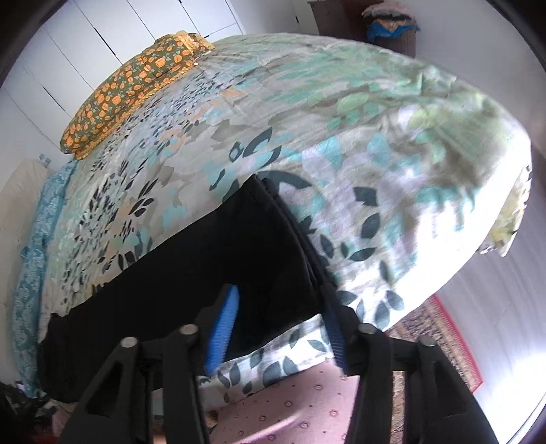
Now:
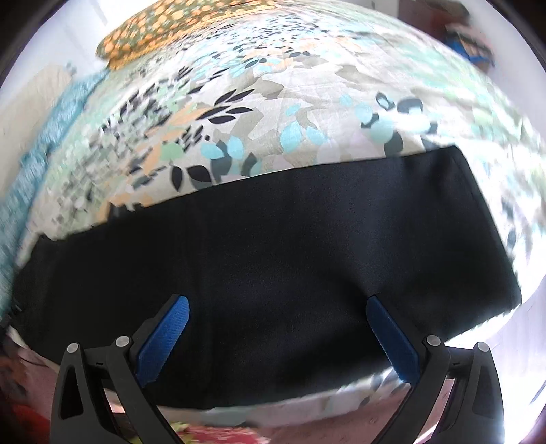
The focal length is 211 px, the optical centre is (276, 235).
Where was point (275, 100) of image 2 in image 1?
[166, 186]
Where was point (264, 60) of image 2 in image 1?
[169, 142]
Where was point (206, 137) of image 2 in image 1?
[132, 229]
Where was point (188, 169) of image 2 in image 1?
[125, 255]
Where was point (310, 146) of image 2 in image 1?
[176, 221]
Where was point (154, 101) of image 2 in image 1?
[108, 198]
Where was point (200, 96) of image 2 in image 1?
[131, 191]
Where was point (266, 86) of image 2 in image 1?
[165, 172]
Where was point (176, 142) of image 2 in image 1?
[120, 235]
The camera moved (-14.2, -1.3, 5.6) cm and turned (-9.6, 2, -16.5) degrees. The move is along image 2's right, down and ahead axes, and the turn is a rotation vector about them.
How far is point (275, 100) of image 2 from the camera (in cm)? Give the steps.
Match in image 1: (166, 186)
Lens distortion: too large to triangulate
Estimated depth ≈ 20.3 cm
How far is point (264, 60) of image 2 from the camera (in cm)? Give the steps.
Match in image 1: (169, 142)
Lens distortion: too large to triangulate
Estimated depth ≈ 25.8 cm
